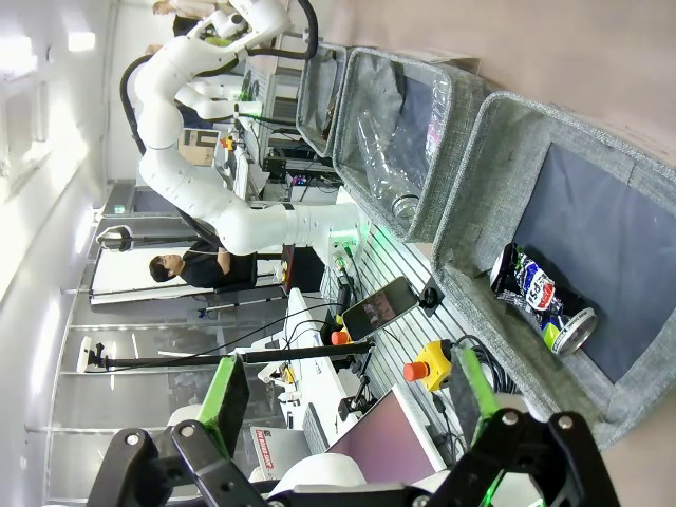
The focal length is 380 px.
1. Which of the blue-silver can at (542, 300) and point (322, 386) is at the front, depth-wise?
the blue-silver can at (542, 300)
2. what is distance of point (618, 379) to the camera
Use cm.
27.9 centimeters
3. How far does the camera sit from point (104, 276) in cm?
359.8 centimeters
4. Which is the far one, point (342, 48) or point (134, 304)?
point (134, 304)
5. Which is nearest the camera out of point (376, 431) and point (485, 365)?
point (485, 365)
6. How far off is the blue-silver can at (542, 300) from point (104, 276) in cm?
426.0 centimeters
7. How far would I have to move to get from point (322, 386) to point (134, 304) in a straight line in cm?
324.9 centimeters
